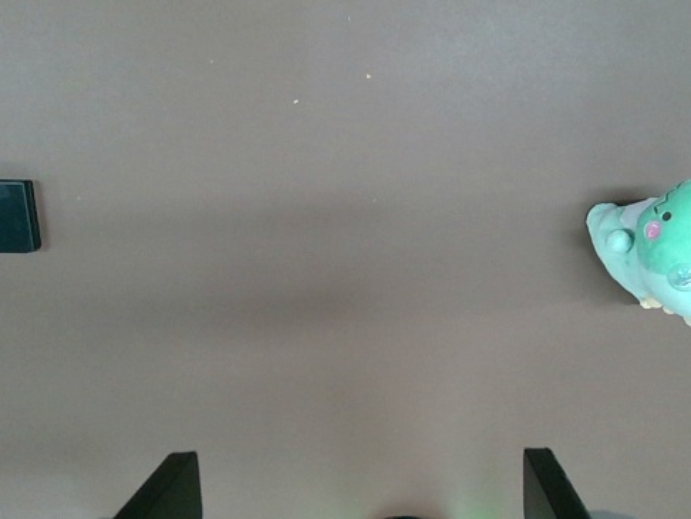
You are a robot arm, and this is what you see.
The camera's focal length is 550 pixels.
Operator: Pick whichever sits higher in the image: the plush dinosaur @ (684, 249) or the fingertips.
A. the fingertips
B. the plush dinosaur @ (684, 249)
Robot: B
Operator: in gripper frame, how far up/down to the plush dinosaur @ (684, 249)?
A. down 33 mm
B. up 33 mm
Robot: B
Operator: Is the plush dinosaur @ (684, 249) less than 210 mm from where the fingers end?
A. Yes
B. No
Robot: B
